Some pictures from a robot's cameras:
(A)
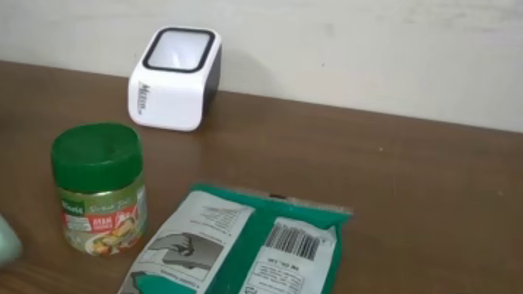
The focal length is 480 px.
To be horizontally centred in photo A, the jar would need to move right.
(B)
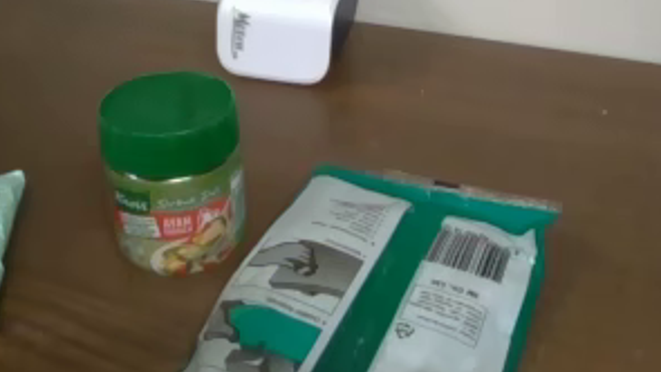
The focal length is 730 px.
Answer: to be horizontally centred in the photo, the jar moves right.
